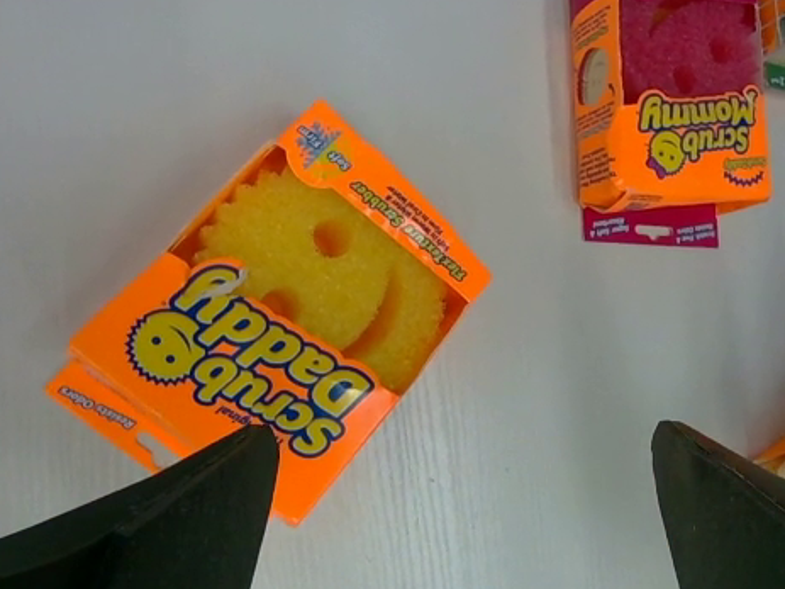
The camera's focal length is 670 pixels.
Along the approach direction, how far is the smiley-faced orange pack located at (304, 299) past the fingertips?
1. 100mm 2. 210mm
1
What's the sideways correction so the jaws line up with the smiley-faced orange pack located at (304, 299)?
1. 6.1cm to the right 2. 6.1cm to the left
2
